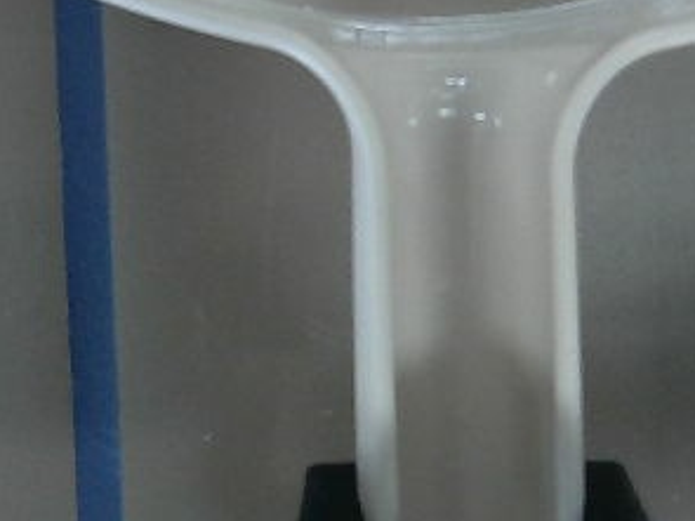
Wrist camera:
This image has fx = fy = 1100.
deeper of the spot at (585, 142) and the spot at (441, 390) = spot at (585, 142)
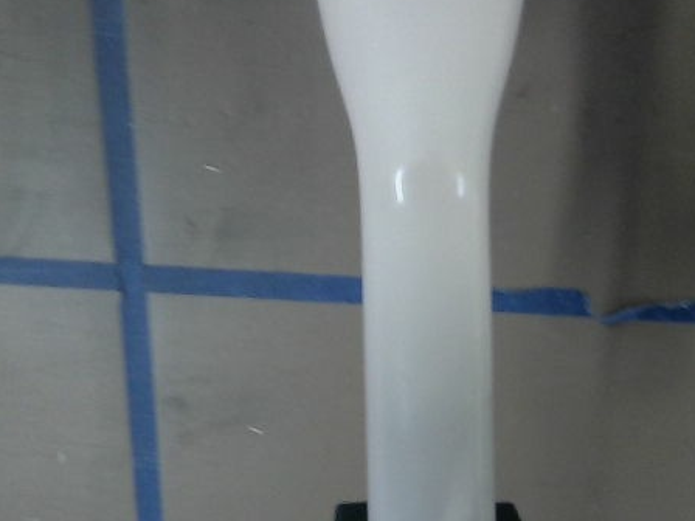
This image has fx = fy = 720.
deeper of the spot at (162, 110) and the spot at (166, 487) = spot at (166, 487)
